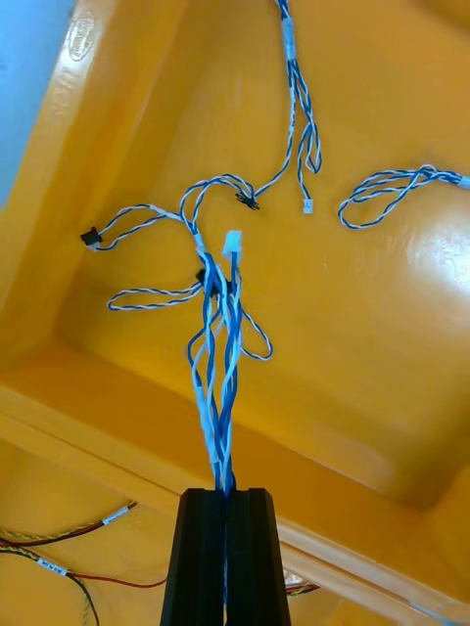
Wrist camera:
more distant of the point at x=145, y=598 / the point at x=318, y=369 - The point at x=145, y=598.
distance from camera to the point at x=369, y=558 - 9 inches.
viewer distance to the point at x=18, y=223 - 7 inches.
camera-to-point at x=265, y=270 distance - 10 inches.
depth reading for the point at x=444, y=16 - 8 inches.
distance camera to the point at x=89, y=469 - 8 inches.
